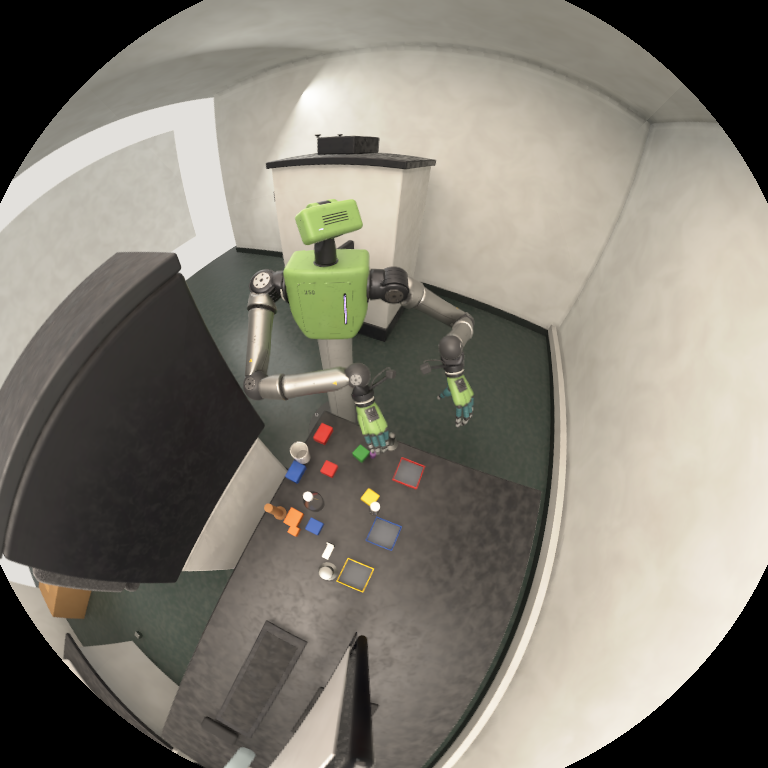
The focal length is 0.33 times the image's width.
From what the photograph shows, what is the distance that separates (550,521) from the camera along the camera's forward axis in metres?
1.346

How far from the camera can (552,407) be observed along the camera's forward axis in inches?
80.68

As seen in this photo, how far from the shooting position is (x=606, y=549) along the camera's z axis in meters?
0.801

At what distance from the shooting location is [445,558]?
0.747 meters

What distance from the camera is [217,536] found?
2.683 ft

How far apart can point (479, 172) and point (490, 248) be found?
83.1cm

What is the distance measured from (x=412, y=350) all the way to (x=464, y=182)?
1.786 m

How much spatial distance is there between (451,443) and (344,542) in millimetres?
1255

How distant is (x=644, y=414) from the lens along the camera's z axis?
0.922m

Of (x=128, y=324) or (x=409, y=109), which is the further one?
(x=409, y=109)

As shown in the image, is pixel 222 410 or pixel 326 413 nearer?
pixel 222 410

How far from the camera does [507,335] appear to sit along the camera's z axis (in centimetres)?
263.5

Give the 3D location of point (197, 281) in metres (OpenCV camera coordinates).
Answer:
(-2.907, -1.597, 3.021)

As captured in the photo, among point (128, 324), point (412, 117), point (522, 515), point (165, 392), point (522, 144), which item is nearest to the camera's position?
point (128, 324)

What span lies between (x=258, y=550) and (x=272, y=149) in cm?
388.3

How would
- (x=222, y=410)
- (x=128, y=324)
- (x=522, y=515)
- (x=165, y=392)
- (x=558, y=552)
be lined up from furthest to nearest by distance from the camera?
(x=558, y=552) → (x=522, y=515) → (x=222, y=410) → (x=165, y=392) → (x=128, y=324)

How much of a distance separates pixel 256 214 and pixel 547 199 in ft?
12.299

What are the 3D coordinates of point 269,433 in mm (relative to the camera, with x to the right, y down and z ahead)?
(-864, 373, 1774)

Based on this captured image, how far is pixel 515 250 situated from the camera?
216.8cm

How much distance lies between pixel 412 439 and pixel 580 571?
1.510 m

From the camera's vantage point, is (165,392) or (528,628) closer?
(165,392)

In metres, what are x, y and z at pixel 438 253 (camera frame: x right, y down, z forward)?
(0.613, -1.467, 2.576)

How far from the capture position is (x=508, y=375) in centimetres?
228.1
